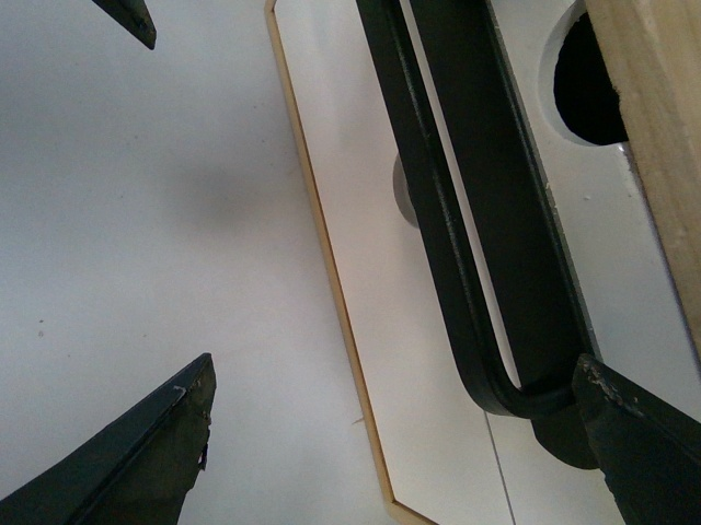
what is distance between the surface at (249, 243) and the surface at (75, 349)
Round it.
Answer: ~0.10 m
what depth is the surface at (151, 179) at
Round it.
Answer: ~0.24 m
distance from camera to the surface at (119, 207)? Round it.
Answer: ~0.23 m
Report the point-to-point distance between the surface at (119, 207) and the surface at (312, 345). Round it.
Answer: ~0.13 m
Is the surface at (312, 345) nearer to the point the photo was taken from than the surface at (347, 104)?
Answer: no
How far is the surface at (564, 36) from the surface at (347, 104)? Round it.
Answer: ~0.12 m
For this image, is the camera closer to the surface at (75, 349) or not, when compared with the surface at (564, 36)?
Answer: no
